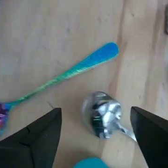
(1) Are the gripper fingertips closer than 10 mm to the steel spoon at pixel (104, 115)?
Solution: No
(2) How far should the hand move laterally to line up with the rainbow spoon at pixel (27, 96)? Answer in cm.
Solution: left by 5.7
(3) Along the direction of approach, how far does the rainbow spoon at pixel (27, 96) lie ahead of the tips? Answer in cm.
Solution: 2.4
